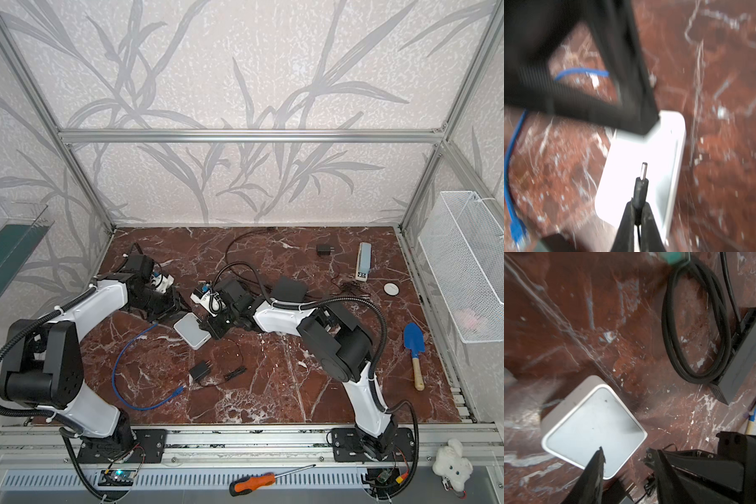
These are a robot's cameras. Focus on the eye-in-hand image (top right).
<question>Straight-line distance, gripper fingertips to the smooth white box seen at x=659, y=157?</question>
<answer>roughly 4.8 cm</answer>
